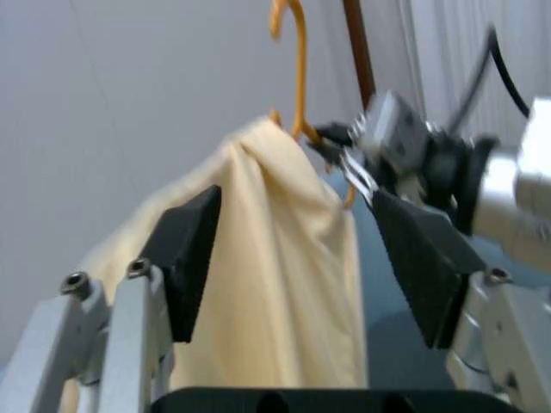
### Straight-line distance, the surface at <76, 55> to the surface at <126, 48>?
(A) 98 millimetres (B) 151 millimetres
A

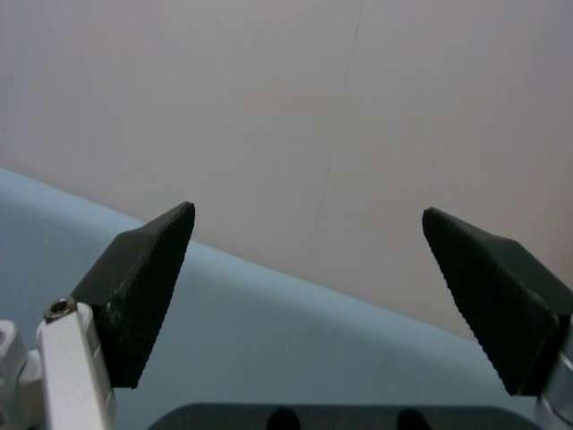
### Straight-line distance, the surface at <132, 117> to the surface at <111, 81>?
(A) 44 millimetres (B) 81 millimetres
B

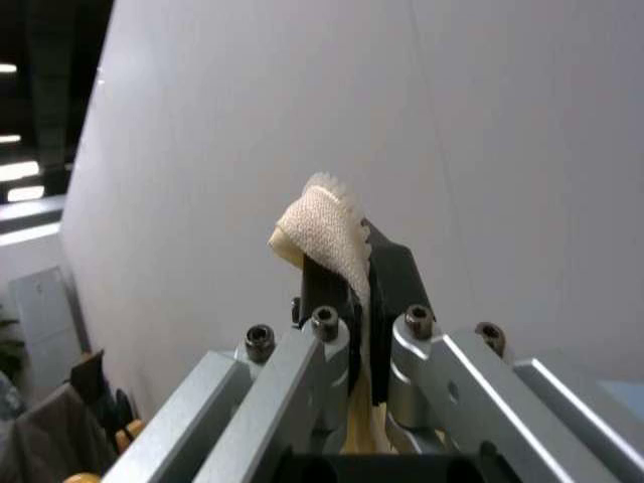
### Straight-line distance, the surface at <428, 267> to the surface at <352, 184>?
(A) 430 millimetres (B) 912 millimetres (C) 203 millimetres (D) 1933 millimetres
C

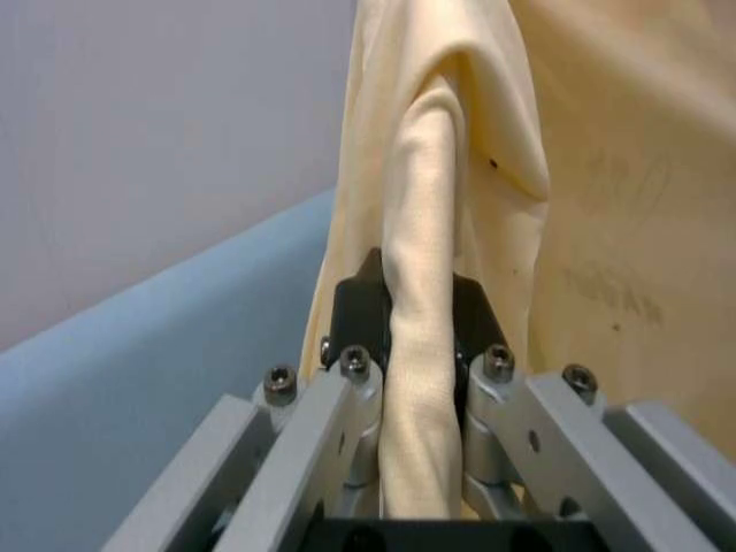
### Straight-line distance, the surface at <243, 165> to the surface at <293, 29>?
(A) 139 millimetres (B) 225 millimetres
B

